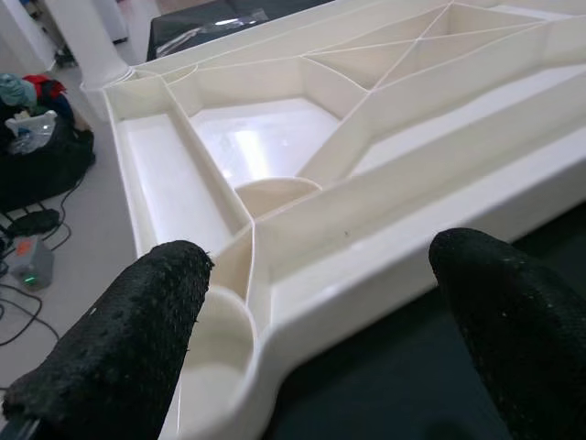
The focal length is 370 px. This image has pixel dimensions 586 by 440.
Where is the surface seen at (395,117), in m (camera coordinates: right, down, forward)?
(0.057, -0.060, 0.222)

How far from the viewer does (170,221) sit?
19.3 centimetres

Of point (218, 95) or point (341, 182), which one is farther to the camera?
point (218, 95)

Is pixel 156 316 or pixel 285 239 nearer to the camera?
pixel 156 316

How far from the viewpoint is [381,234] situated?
0.545 ft

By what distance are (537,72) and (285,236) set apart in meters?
0.21

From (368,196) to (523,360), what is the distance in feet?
0.34

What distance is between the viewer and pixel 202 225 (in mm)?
186

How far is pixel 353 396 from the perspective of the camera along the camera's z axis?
0.13m

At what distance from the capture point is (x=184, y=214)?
196 mm

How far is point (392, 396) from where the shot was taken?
0.430ft

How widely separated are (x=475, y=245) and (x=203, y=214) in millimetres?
138

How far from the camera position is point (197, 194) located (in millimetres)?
207

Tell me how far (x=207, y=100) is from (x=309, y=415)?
0.25m

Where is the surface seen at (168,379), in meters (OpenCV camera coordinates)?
(-0.026, 0.032, 0.074)

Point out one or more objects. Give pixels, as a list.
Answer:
- empty round leg socket (214, 354)

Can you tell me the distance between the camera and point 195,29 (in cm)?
51.8

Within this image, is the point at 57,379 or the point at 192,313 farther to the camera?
the point at 192,313
